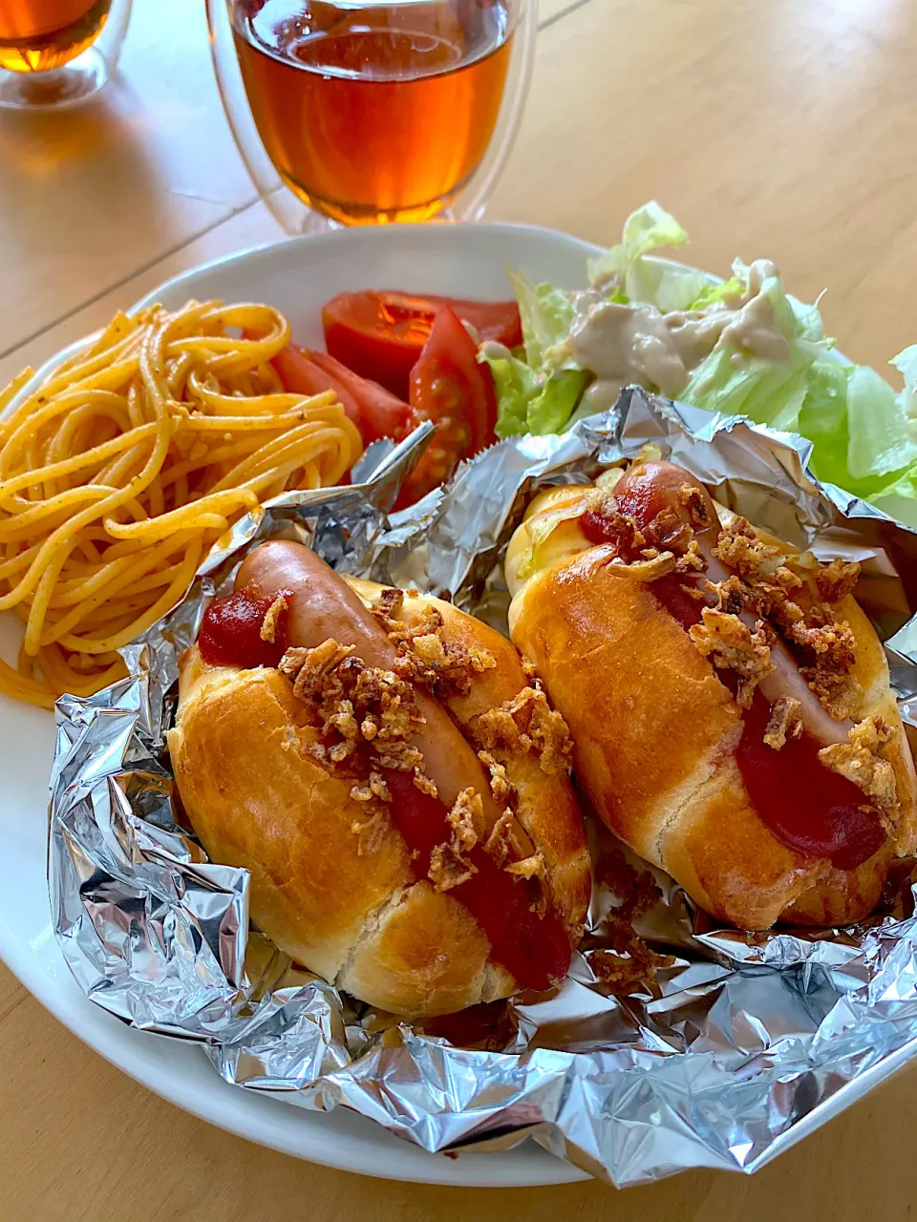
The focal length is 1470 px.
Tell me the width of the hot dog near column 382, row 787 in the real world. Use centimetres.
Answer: 6.6 centimetres
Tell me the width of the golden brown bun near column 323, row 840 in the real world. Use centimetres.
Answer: 7.2 centimetres
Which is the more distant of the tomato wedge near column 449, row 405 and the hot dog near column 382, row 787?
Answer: the tomato wedge
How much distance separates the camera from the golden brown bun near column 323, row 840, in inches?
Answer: 11.0 inches
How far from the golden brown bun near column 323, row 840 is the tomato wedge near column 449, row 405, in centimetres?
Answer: 16.1 centimetres
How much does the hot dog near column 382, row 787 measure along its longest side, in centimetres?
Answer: 9.8 centimetres
